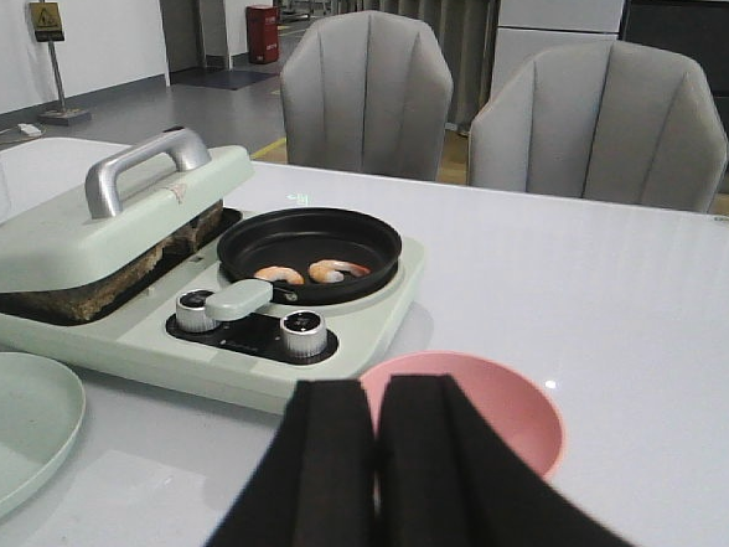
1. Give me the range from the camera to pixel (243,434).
0.439 m
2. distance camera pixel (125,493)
0.391 m
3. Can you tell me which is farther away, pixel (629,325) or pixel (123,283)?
pixel (629,325)
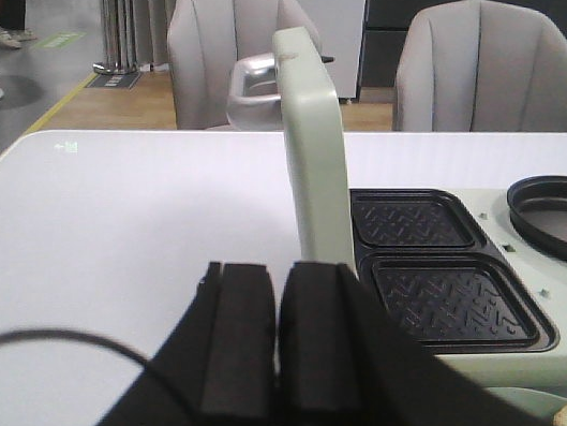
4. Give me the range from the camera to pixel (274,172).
0.755 m
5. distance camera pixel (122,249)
0.575 m
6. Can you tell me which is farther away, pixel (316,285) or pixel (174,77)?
pixel (174,77)
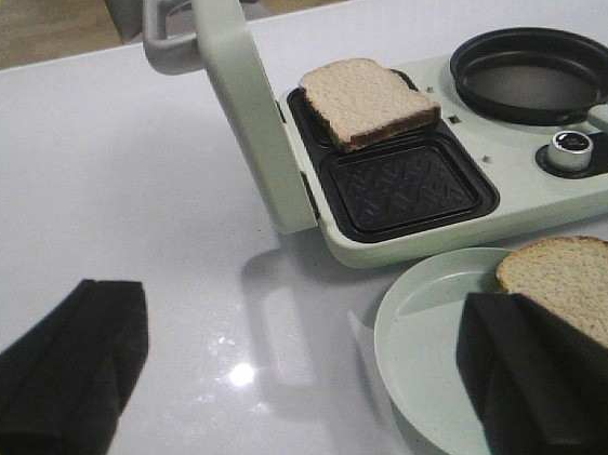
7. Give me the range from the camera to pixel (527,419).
0.079 m
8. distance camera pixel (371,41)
0.757 m
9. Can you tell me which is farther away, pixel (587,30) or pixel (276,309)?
pixel (587,30)
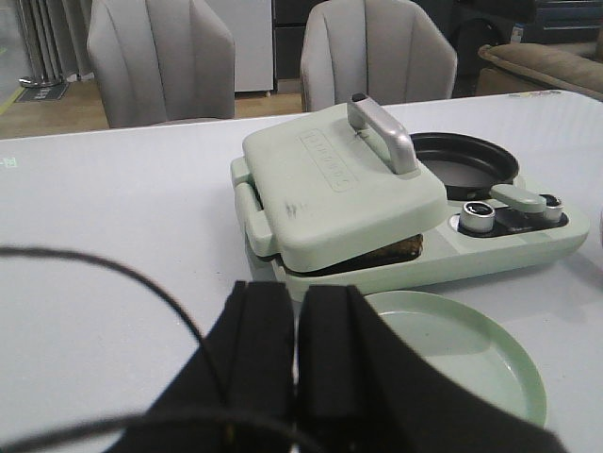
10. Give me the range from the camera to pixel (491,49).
1.817 m
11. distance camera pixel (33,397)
0.378 m
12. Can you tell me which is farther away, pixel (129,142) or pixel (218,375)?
pixel (129,142)
